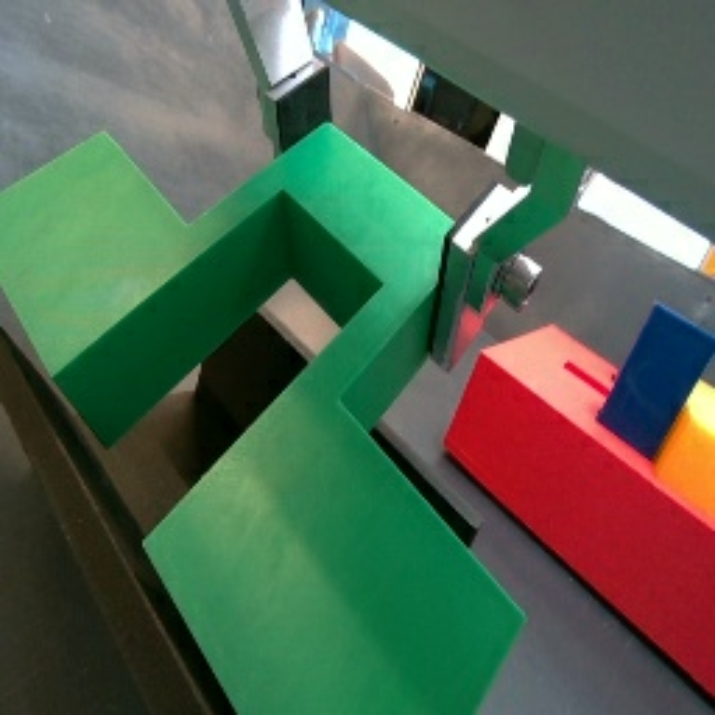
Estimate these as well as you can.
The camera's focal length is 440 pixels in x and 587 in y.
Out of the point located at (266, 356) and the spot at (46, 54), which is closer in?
the point located at (266, 356)

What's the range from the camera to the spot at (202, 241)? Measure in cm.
I'd estimate 12.3 cm.

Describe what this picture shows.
A close view from a gripper shows a large green angular piece near metal-tipped fingers, with a red block holding blue and yellow pieces off to the right on a grey surface.

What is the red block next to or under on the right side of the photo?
Under the blue and yellow pieces.

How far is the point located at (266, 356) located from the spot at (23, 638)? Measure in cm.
It comes to 9.1 cm.

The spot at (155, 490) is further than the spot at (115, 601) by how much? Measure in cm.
That's about 6.2 cm.

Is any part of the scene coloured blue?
Yes, there is a blue piece on the right side.

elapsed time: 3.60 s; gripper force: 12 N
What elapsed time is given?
3.60 s

